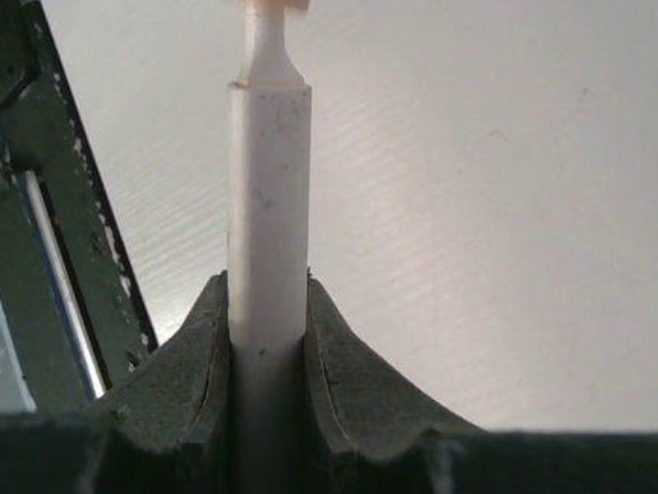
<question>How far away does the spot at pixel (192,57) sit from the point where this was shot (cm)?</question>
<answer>29.9</answer>
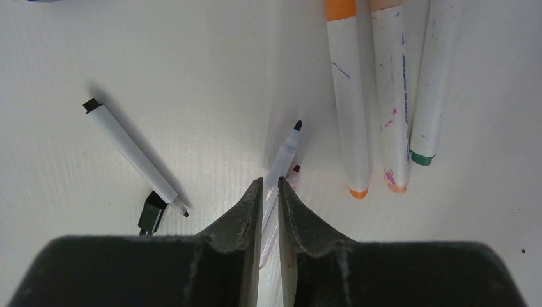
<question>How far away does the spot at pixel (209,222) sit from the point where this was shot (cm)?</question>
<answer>18.3</answer>
